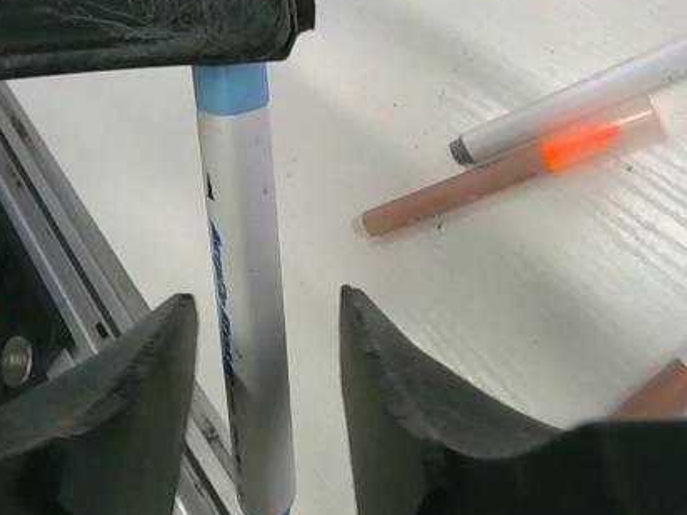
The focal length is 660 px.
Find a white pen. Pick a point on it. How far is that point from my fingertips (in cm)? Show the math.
Where the fingertips would meet: pixel (266, 304), depth: about 14.9 cm
White pen: pixel (229, 90), depth: about 10.4 cm
Forward = object depth - fingertip depth = 10.4 - 14.9 = -4.5 cm
Right of the fingertips: about -0.4 cm
Down from the fingertips: about -4.0 cm
Distance = sqrt(forward^2 + right^2 + down^2) = sqrt((-4.5)^2 + (-0.4)^2 + (-4.0)^2) = 6.0 cm
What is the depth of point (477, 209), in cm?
25.4
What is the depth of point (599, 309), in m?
0.221
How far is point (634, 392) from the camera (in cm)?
20.9
